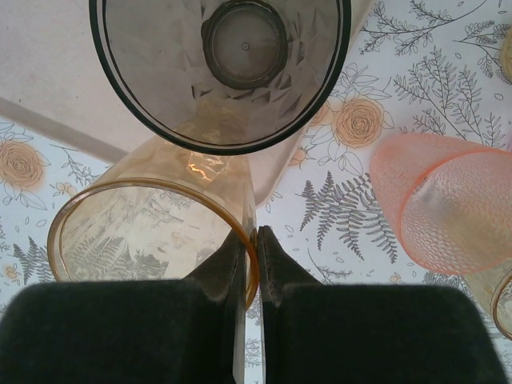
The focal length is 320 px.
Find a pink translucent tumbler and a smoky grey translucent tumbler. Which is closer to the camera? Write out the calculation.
Pink translucent tumbler: pixel (443, 188), depth ≈ 16.5 cm
Smoky grey translucent tumbler: pixel (225, 78), depth ≈ 23.2 cm
Depths: 16.5 < 23.2
Closer to the camera: pink translucent tumbler
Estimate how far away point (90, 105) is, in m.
0.25
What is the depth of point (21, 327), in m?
0.03
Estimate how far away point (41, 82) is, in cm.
24.2
